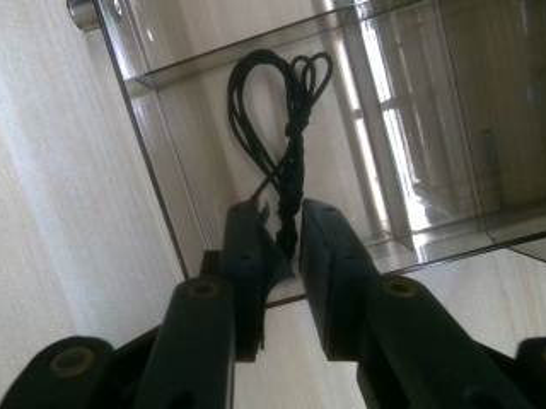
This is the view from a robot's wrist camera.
Prompt: Depth reading at point (176, 164)?
Response: ~126 mm.

Prompt: How far away from the viewer does point (531, 149) sit?
Response: ~129 mm.

Prompt: Tell me if point (9, 62) is beyond 56 mm from the camera. Answer yes or no.
Response: Yes.

Prompt: What is the distance between the camera and point (130, 121)?
Response: ~123 mm.

Prompt: In this picture, how far from the camera is point (86, 280)?
Response: ~132 mm.

Prompt: What depth does the camera see point (258, 41) at?
Response: ~120 mm.

